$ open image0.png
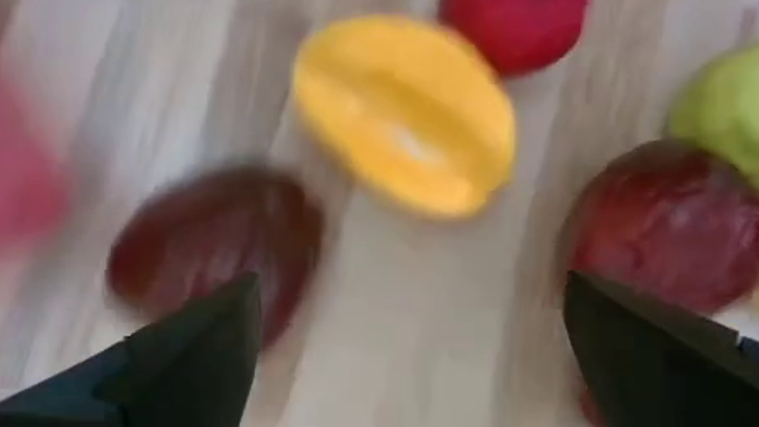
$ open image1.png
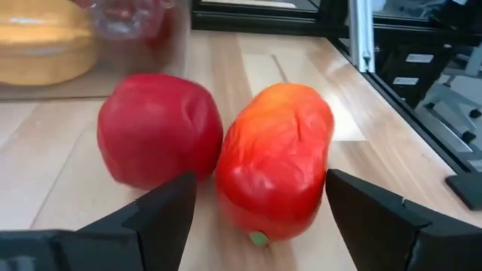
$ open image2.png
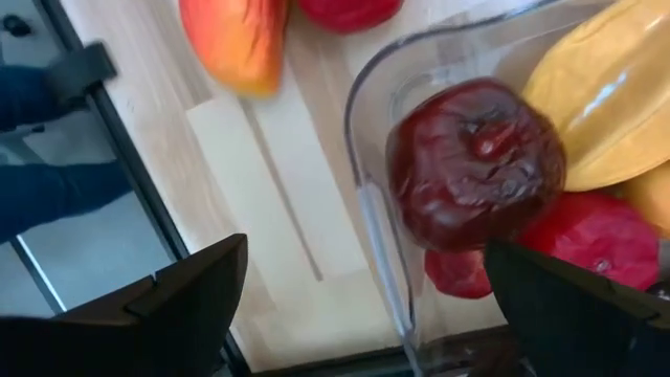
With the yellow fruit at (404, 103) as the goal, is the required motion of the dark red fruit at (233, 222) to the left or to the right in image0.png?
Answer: Right.
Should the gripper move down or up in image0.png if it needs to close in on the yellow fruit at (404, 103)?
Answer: Up.
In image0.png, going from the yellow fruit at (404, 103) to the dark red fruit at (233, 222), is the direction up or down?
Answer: Down.
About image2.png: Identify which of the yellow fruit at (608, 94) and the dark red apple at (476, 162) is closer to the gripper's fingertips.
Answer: The dark red apple.
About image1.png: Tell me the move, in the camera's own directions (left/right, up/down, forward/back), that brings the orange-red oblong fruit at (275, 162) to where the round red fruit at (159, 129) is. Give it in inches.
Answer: 2.1 inches to the left, then 0.6 inches up, then 0.4 inches forward.
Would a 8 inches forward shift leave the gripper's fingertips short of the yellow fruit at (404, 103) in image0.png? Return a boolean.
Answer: False
